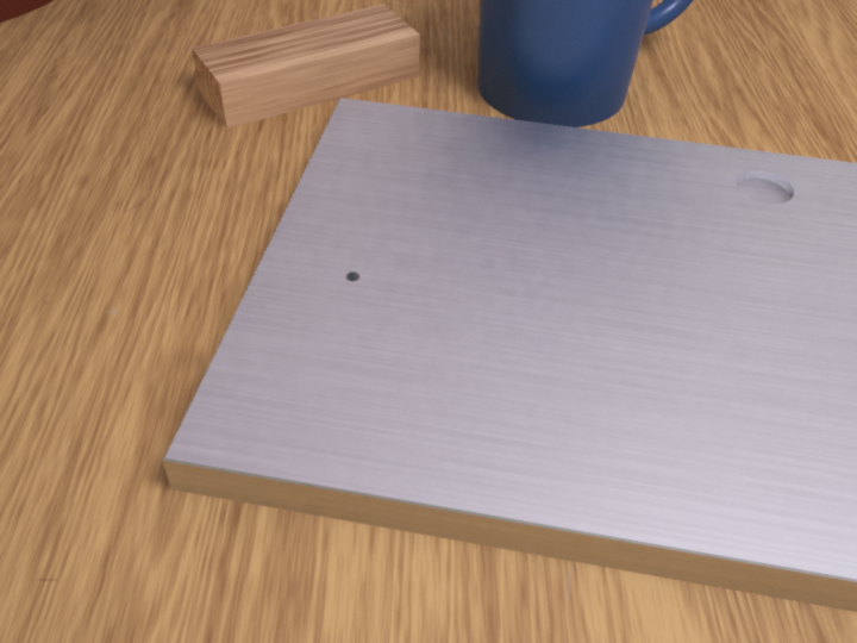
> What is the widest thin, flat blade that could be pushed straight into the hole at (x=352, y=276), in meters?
0.004
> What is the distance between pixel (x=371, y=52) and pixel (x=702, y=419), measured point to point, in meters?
0.210
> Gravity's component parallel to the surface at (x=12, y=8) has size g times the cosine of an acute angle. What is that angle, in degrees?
5
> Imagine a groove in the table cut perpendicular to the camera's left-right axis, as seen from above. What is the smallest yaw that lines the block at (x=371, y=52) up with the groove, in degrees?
58
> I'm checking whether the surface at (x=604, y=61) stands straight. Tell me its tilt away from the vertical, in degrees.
3
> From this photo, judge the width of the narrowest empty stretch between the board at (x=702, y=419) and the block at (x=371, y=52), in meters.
0.019
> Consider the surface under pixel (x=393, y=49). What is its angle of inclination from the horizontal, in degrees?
90
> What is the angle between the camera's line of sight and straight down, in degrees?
45
